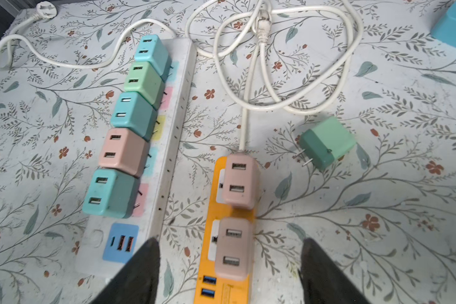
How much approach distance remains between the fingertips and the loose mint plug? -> 14.3 cm
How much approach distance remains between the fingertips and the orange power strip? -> 4.7 cm
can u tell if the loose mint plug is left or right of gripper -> right
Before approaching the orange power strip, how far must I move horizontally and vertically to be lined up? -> 0.8 cm to the left and 12.7 cm down
